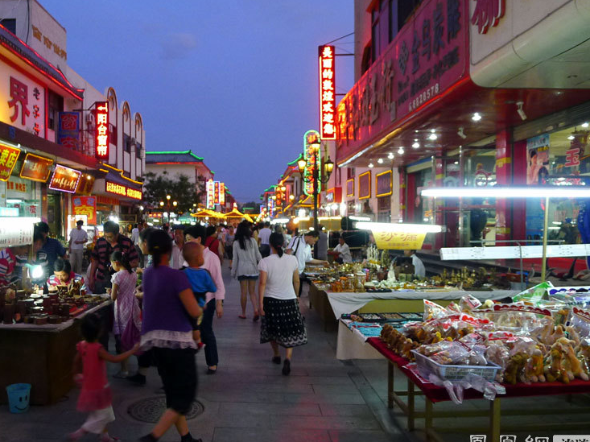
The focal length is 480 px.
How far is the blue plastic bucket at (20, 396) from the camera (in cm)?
512.5
